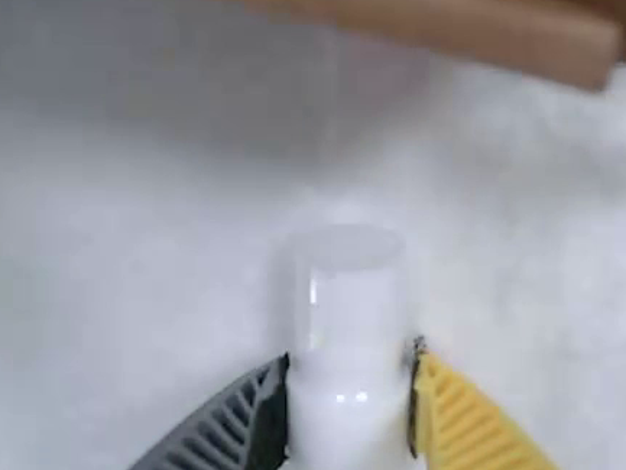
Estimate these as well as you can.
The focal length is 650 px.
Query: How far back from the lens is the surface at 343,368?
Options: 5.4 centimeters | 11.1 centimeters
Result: 11.1 centimeters
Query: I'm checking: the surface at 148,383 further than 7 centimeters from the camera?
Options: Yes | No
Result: Yes
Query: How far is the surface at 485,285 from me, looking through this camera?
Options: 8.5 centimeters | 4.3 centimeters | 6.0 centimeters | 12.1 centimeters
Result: 12.1 centimeters
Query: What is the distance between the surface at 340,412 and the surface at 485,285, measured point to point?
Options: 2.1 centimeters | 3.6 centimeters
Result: 3.6 centimeters
